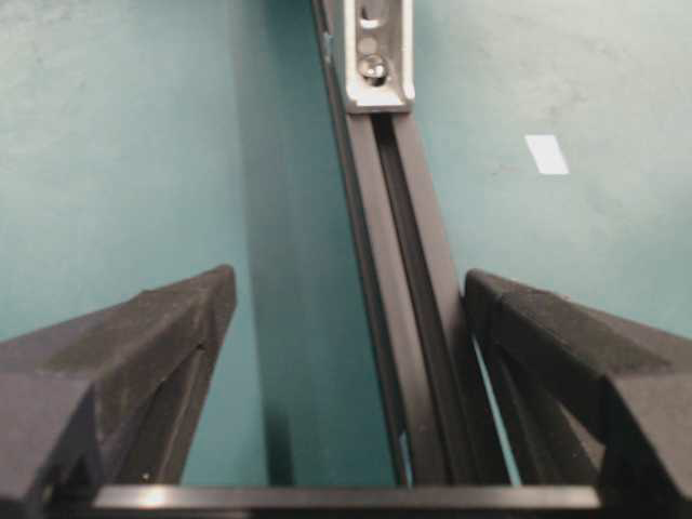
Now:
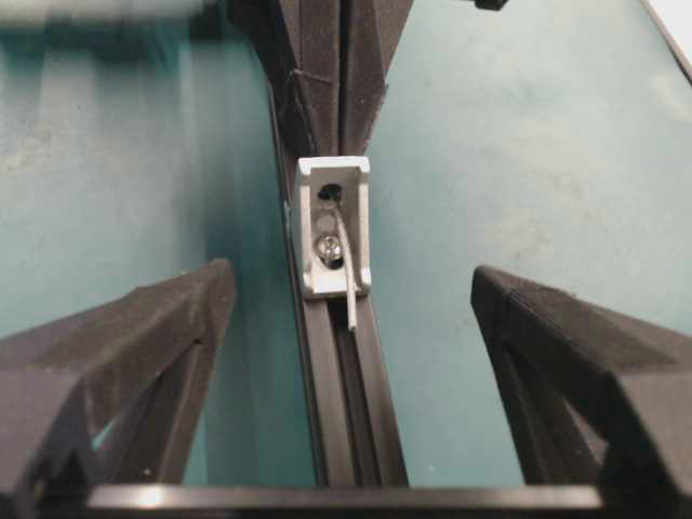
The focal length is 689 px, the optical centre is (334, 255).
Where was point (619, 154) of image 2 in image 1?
[653, 24]
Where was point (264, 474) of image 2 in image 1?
[307, 292]
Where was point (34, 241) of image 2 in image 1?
[75, 85]
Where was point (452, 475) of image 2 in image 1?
hidden
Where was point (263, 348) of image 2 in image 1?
[303, 184]
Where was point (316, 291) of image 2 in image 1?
[359, 104]
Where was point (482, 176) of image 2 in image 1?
[517, 40]
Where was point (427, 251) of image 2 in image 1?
[463, 104]
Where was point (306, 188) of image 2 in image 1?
[350, 2]
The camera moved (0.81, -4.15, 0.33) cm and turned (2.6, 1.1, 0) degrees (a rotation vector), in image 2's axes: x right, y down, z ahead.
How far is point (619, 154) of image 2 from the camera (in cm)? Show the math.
In image 1: (653, 24)
Lens distortion: small
With the camera's turn undone = (653, 24) rotated by (-2.6, -1.1, 0) degrees = (633, 60)
Disparity in y = 60 - 154 = -94 px
Pixels from centre = 60 - 255 = -195 px
Depth = (focal length × move down - pixels from centre × move ahead) / disparity = (689 × (-4.15) - (-195) × 0.33) / (-94) = (-2859.35 - (-64.35)) / (-94) = -2795 / (-94) = 29.7 cm
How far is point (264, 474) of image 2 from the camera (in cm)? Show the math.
In image 1: (307, 292)
Lens distortion: small
With the camera's turn undone = (307, 292) rotated by (-2.6, -1.1, 0) degrees = (294, 324)
Disparity in y = 324 - 474 = -150 px
Pixels from centre = 324 - 255 = 69 px
Depth = (focal length × move down - pixels from centre × move ahead) / disparity = (689 × (-4.15) - 69 × 0.33) / (-150) = (-2859.35 - 22.77) / (-150) = -2882.12 / (-150) = 19.2 cm
